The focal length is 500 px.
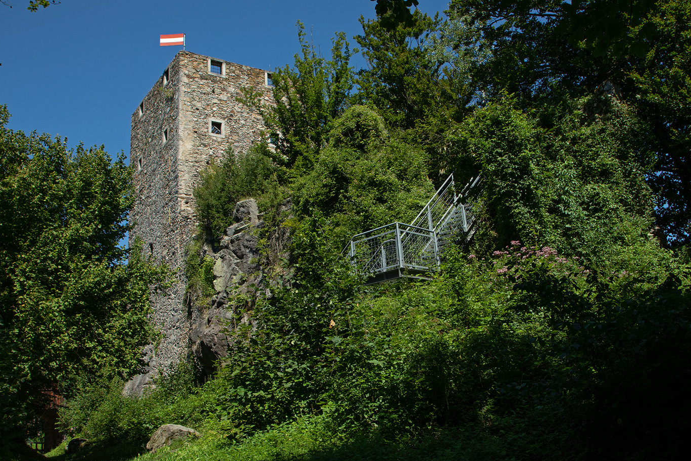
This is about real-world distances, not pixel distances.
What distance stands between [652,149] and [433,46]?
923 centimetres

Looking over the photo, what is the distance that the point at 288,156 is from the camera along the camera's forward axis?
696 inches

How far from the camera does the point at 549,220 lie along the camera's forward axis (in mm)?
9921

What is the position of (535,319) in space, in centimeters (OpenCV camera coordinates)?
(248, 116, 658)

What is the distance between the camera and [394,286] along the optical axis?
10.9m

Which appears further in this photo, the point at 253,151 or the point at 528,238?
the point at 253,151

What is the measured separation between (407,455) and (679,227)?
10.5 metres

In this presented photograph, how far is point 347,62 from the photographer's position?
1752 cm

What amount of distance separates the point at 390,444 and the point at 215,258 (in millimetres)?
12638

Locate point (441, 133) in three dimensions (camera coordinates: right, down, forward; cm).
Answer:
(306, -310, 1612)

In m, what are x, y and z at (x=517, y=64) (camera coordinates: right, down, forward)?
(4.82, -4.64, 14.18)

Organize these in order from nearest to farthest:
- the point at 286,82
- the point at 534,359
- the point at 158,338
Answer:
the point at 534,359 < the point at 158,338 < the point at 286,82

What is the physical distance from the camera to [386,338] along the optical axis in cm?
664

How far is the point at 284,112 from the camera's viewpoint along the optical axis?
56.0ft

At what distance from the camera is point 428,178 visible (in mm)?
14630

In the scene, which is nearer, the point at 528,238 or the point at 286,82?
the point at 528,238

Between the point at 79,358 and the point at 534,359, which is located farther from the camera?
the point at 79,358

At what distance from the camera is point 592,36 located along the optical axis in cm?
461

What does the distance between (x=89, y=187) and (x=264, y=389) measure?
851 centimetres

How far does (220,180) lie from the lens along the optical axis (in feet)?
60.1

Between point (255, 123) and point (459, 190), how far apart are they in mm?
13007

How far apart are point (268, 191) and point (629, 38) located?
41.0 ft

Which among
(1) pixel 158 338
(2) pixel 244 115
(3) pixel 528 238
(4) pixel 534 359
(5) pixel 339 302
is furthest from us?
(2) pixel 244 115
